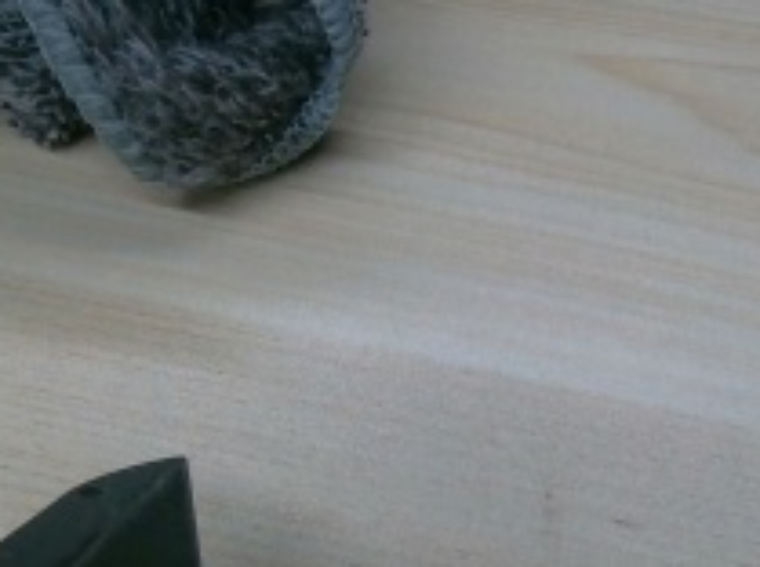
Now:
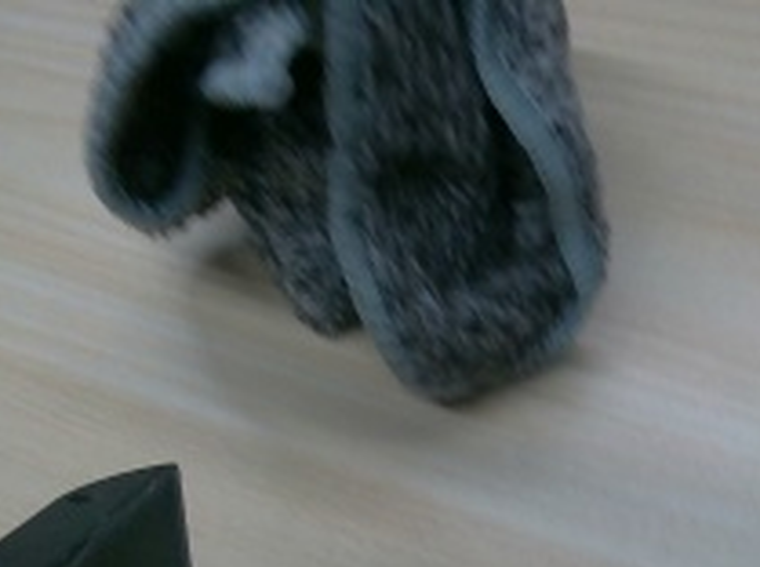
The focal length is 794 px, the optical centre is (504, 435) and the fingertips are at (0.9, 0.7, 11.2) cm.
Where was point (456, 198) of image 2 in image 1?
out of view
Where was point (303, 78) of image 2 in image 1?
out of view
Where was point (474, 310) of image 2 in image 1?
[201, 62]
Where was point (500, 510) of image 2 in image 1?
[272, 315]
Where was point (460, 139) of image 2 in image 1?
out of view
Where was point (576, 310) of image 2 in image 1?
[334, 74]
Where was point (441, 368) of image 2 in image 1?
[171, 142]
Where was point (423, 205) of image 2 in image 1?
out of view
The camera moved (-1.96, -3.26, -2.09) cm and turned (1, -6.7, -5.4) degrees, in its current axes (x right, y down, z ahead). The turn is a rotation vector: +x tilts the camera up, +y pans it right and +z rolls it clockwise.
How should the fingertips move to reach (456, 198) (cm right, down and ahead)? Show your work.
In image 1: out of view, so can't triangulate
Depth ≈ 13.2 cm
Right of the camera = (x - centre x) · depth / focal length = (456 - 504) · 13.2 / 794 = -0.8 cm
Down from the camera = (y - centre y) · depth / focal length = (198 - 435) · 13.2 / 794 = -3.9 cm
From the fingertips = (right, down, depth) - fingertips = (-0.8, -3.9, 13.2) - (0.9, 0.7, 11.2) = (-1.7, -4.6, 2.0) cm
Is that point where the fingertips would close? no
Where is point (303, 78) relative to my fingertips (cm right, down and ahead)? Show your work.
In image 1: out of view, so can't triangulate
Depth ≈ 12.0 cm
Right of the camera = (x - centre x) · depth / focal length = (303 - 504) · 12.0 / 794 = -3.0 cm
Down from the camera = (y - centre y) · depth / focal length = (78 - 435) · 12.0 / 794 = -5.4 cm
From the fingertips = (right, down, depth) - fingertips = (-3.0, -5.4, 12.0) - (0.9, 0.7, 11.2) = (-3.9, -6.1, 0.8) cm
Is that point where the fingertips would close? no
